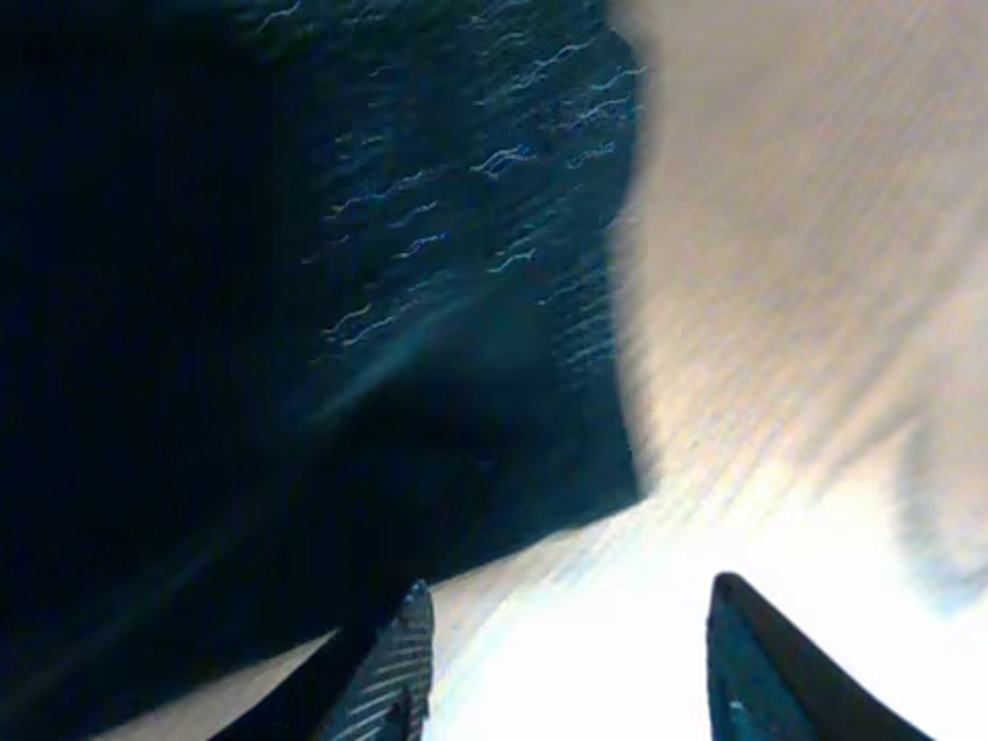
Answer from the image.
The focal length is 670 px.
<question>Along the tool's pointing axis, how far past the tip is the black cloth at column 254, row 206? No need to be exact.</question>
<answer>about 15 centimeters</answer>
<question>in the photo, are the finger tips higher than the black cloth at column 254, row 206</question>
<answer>no</answer>
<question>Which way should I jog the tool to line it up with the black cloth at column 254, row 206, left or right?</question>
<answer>left</answer>
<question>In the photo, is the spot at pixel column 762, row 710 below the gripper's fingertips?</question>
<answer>yes</answer>
